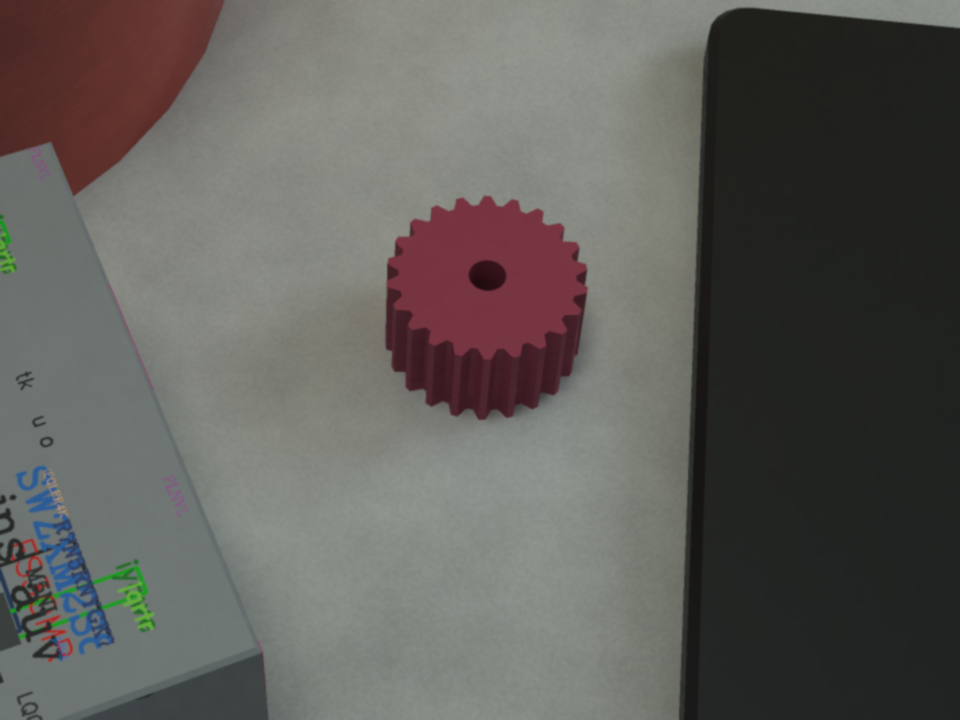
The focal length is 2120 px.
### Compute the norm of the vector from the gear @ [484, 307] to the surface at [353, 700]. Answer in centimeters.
8

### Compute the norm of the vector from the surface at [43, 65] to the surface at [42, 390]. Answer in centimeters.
9

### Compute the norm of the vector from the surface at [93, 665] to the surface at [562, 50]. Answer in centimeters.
20

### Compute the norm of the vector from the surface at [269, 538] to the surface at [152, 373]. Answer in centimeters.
4

